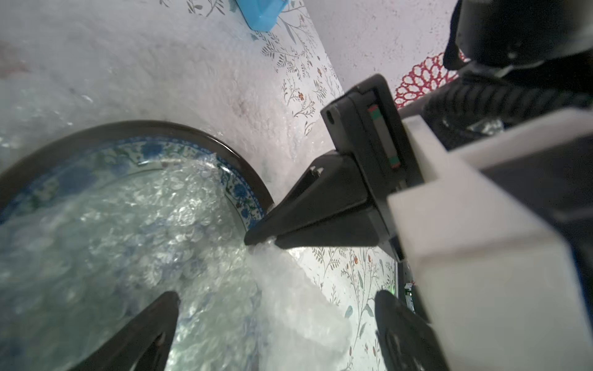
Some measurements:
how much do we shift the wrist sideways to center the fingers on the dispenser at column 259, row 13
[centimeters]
3.3 centimeters to the left
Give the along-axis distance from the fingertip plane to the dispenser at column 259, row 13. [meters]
0.249 meters
